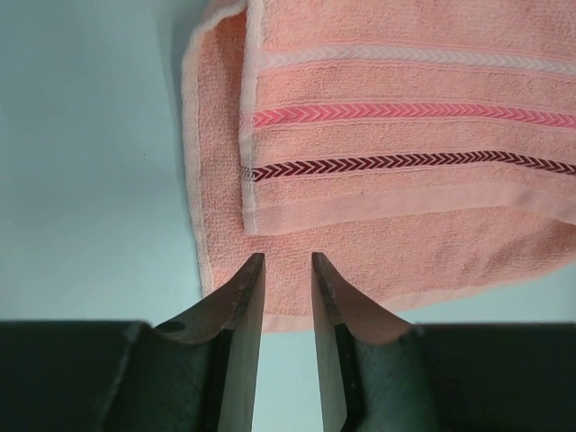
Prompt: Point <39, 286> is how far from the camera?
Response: about 176 mm

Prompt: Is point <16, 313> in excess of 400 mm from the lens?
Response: no

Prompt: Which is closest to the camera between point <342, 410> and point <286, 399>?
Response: point <342, 410>

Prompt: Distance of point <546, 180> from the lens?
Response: about 253 mm

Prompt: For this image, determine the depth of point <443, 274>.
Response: about 252 mm

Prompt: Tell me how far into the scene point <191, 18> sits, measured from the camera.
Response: about 155 mm

